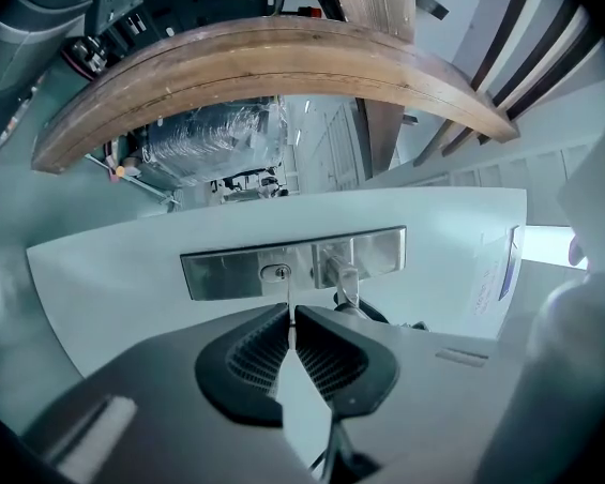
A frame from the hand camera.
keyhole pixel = [277, 273]
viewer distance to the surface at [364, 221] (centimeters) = 21.6
